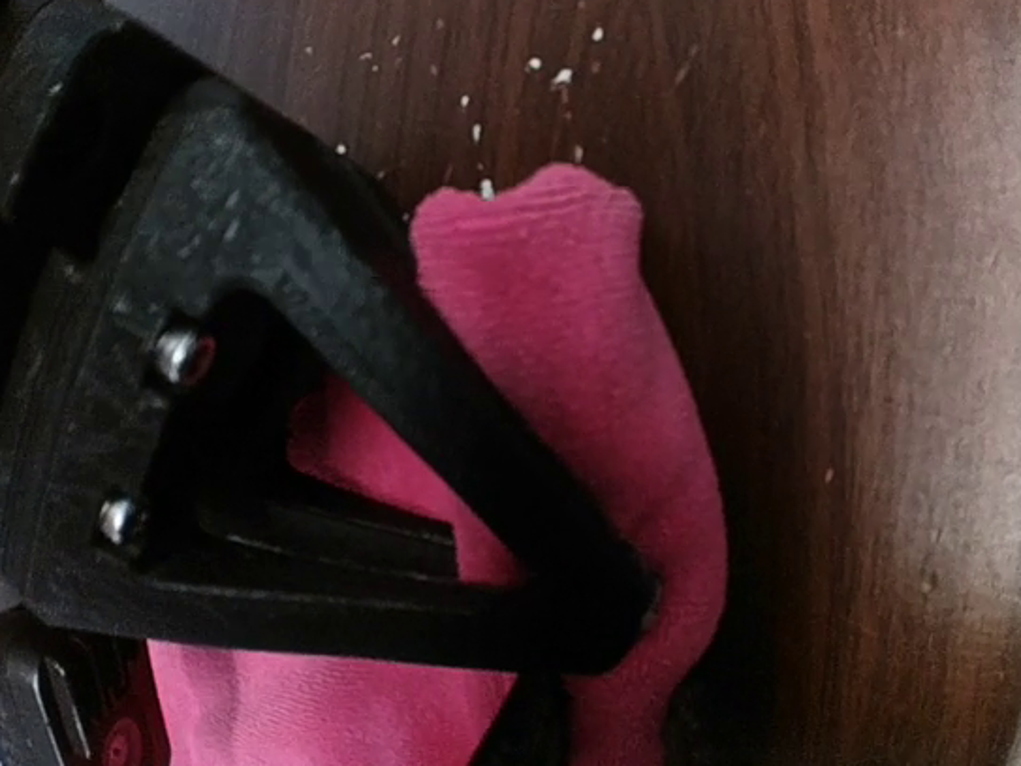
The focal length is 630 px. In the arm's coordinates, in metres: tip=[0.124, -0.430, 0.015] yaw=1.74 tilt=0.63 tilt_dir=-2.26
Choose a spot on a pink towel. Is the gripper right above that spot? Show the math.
Pink towel: pixel (529, 271)
Where the gripper would land: (613, 684)
Gap right in the picture: about -0.002 m
Gap up in the picture: about 0.062 m
Picture right, in the arm's axes = (cos(yaw), sin(yaw)) = (cos(1.74), sin(1.74)) = (-0.168, 0.986)
Picture up, in the arm's axes = (-sin(yaw), cos(yaw)) = (-0.986, -0.168)
Move = gap right * picture right + gap up * picture up = -0.002 * (-0.168, 0.986) + 0.062 * (-0.986, -0.168) = (-0.061, -0.012) m
Target = tip + move = (0.124, -0.430) + (-0.061, -0.012) = (0.063, -0.442) m
Length of the move = sqrt((-0.061)^2 + (-0.012)^2) = 0.062 m
Lined up (within 0.02 m)? 0.062 >= 0.02, so no
